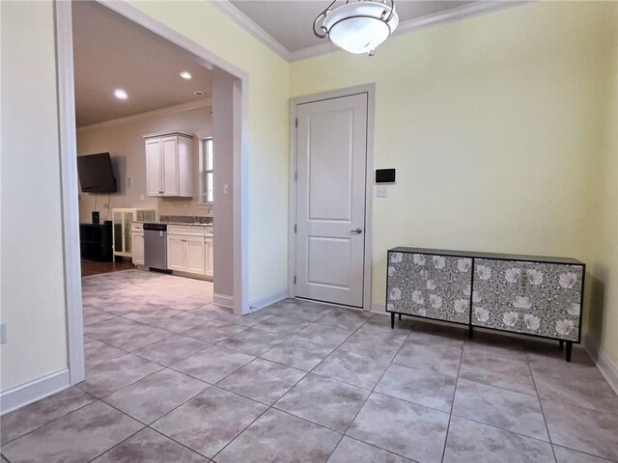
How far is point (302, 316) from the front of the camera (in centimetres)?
323

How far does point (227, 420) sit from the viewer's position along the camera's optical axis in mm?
1631

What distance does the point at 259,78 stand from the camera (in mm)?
3344

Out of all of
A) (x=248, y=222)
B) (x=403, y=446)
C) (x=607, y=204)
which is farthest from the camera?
(x=248, y=222)

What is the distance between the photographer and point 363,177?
3363 millimetres

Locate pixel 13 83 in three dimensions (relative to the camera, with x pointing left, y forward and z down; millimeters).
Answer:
(1508, 1625, -755)

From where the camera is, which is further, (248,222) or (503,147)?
(248,222)

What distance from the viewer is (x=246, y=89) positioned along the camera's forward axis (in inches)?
125

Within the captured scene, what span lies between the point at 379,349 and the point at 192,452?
5.01 ft

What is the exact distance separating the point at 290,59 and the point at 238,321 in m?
2.98

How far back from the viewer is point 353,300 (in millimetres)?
3510

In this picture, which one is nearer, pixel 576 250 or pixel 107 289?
pixel 576 250

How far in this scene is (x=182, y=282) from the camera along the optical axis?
4.79 m

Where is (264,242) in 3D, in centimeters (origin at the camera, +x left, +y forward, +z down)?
(50, 352, 12)

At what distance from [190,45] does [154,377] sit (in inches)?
97.6

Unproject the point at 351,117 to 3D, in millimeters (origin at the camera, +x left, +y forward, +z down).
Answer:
(-448, 3400, -1220)

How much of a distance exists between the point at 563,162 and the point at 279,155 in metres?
2.65

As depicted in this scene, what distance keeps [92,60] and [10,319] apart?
3469mm

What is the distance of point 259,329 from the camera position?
289cm

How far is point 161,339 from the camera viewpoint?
2668 millimetres

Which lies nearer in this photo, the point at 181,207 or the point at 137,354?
the point at 137,354

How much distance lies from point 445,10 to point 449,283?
2.41 metres

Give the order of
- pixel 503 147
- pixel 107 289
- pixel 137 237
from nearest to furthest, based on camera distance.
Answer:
pixel 503 147 → pixel 107 289 → pixel 137 237
